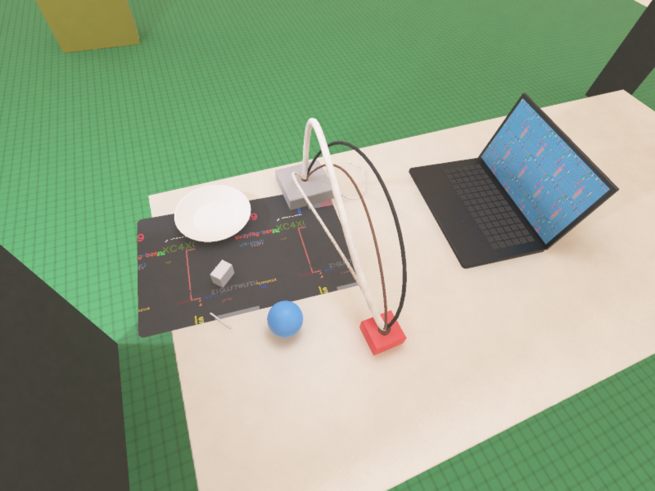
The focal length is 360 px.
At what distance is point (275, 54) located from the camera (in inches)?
103.02

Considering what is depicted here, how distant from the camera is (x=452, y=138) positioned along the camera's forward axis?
105.6 centimetres

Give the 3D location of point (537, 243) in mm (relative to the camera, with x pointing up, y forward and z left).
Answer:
(5, 835, -487)

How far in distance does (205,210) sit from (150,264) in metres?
0.17

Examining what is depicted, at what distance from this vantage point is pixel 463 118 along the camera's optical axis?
231.6cm

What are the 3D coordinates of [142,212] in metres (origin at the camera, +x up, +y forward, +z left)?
(0.158, 1.717, 0.884)

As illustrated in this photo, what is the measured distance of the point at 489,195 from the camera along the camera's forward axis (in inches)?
35.98

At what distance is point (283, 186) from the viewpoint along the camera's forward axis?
85.6 centimetres

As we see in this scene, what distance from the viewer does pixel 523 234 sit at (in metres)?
0.85

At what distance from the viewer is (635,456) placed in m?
1.25

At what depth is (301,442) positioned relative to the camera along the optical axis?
582 millimetres

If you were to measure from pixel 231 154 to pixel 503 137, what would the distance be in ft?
4.83

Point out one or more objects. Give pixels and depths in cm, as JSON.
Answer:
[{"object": "laptop", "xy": [513, 190], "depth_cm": 89.5}, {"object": "block", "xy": [222, 273], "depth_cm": 70.9}, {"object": "plate", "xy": [212, 213], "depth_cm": 83.4}, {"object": "ball", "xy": [285, 319], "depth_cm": 63.4}]

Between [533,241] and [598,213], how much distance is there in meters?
0.24

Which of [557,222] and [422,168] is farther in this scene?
[422,168]

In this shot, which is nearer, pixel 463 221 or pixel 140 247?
pixel 140 247

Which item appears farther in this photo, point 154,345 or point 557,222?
point 154,345

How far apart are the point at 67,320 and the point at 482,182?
121.1 centimetres
